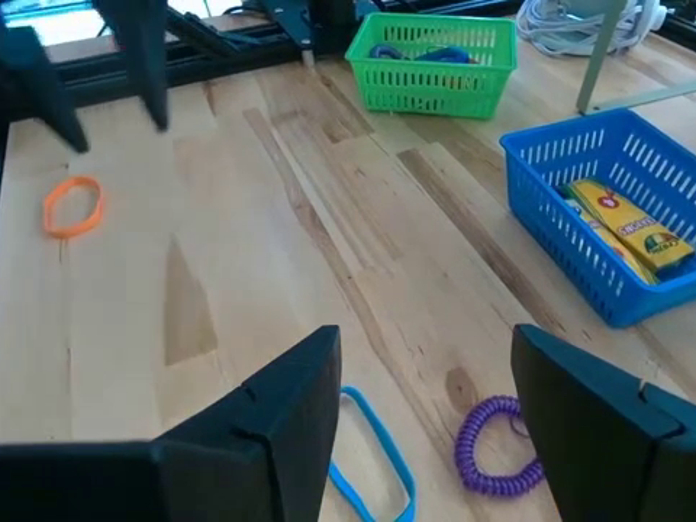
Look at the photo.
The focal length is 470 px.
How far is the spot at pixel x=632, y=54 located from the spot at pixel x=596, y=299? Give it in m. About 0.400 metres.
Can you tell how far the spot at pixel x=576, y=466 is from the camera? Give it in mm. Roughly 74 millimetres from the viewpoint.
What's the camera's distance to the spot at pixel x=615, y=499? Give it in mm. Depth: 64 millimetres.
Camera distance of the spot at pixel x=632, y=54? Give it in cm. I'd estimate 51.5 centimetres.
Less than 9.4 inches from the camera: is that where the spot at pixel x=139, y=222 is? no
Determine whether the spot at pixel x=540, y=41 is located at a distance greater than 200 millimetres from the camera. yes
